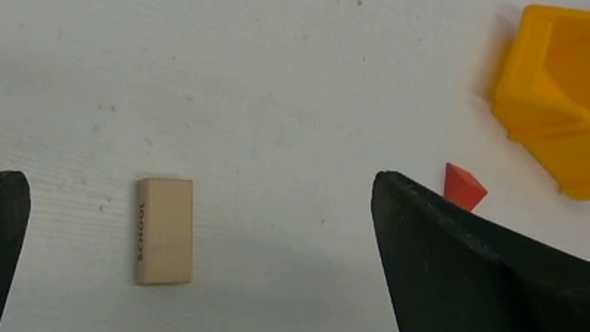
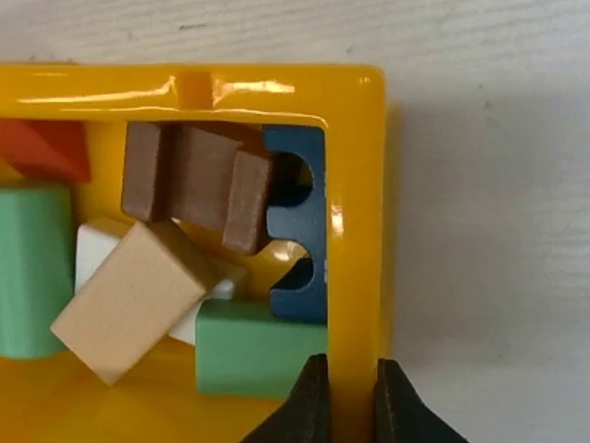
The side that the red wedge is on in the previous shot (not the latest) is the right.
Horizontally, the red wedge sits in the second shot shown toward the left.
